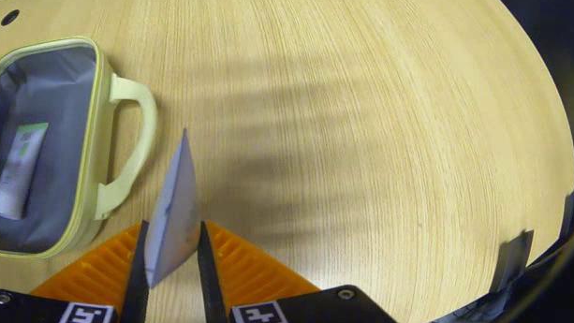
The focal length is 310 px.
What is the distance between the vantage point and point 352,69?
343 mm

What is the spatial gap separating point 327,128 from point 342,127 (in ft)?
0.055

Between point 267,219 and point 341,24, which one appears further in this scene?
point 341,24

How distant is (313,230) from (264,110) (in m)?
0.152

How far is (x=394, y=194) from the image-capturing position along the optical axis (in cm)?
30.0

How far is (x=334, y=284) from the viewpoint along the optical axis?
0.888ft

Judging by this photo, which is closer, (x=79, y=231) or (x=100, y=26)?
(x=79, y=231)

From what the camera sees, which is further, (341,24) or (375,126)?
(341,24)

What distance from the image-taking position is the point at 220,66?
1.108 ft

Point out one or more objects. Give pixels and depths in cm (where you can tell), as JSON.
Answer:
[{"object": "suitcase", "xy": [105, 129], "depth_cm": 25.0}, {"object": "tube", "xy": [18, 167], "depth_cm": 25.1}, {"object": "flat white packet", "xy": [175, 204]}]

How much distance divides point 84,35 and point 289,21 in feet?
1.066

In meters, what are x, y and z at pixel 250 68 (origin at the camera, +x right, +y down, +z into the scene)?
(-0.040, -0.123, 0.338)

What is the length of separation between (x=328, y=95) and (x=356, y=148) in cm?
7.4

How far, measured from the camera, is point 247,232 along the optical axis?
28.1cm

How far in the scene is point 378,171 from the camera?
1.004ft

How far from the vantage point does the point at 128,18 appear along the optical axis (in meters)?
0.363

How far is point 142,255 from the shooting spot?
107 mm

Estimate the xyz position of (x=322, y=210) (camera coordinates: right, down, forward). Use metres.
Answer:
(0.037, 0.054, 0.293)
